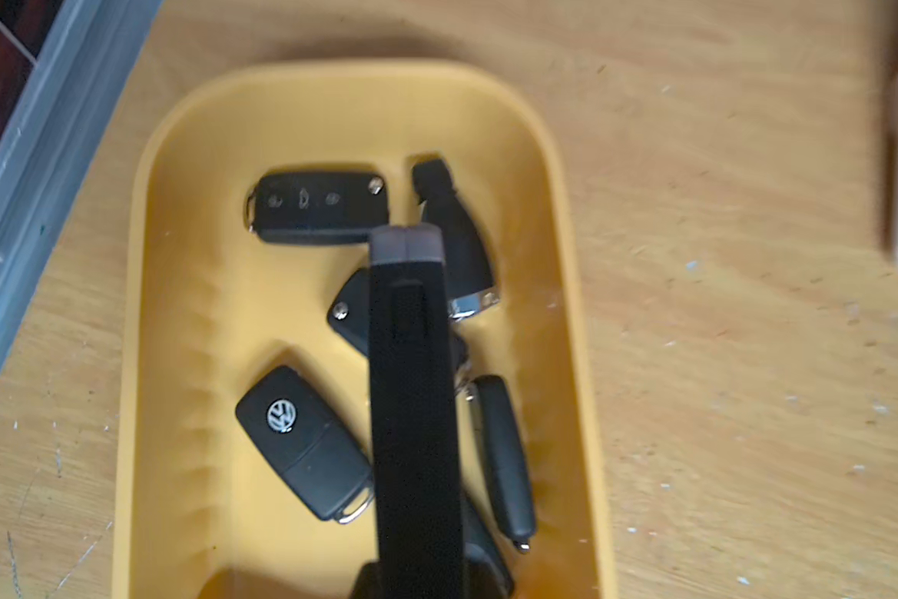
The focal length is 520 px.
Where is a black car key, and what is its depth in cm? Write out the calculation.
Location: (298, 433)
Edge pixels: (256, 384), (362, 511)
Size in the image = √((362 - 256)² + (511 - 384)²) = 165 px
Actual size ≈ 7.0 cm
Distance = focal length × actual size / size in the image = 520 × 7.0 / 165 = 22.1 cm
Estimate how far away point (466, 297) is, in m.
0.247
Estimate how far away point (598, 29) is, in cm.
30.2
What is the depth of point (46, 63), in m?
0.301
